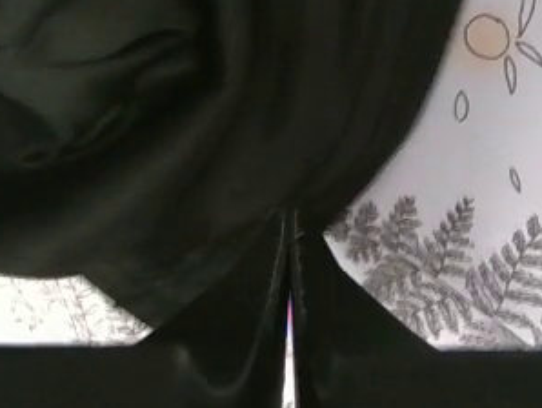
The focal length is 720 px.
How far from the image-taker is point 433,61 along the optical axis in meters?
0.131

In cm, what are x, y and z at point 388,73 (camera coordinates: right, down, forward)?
(2.2, -2.5, 13.3)

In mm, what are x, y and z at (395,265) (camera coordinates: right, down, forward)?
(27, 13, 157)

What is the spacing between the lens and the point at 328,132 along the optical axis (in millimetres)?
141

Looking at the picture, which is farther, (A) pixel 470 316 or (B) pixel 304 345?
(A) pixel 470 316

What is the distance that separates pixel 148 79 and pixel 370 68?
4.2 centimetres

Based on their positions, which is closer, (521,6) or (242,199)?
(521,6)

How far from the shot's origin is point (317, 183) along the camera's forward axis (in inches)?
5.88

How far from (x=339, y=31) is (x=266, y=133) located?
0.082 feet

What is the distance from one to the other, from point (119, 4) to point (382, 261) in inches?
3.06

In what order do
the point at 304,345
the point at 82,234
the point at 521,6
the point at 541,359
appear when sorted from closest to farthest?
the point at 541,359, the point at 304,345, the point at 521,6, the point at 82,234

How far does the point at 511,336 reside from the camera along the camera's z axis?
15.6 cm

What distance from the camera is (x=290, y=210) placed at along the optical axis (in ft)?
0.489

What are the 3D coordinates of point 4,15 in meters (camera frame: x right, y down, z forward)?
(-0.046, -0.032, 0.122)

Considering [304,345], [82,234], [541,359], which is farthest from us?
[82,234]

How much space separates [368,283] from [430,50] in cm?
5.7

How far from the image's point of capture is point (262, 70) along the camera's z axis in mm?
131

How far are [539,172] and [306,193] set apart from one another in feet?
0.154

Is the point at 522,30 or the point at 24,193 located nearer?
the point at 522,30

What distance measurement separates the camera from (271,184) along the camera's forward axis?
14.8 cm

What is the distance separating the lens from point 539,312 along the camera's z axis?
0.151 metres

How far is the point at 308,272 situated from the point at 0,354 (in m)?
0.075

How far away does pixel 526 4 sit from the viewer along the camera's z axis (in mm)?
121
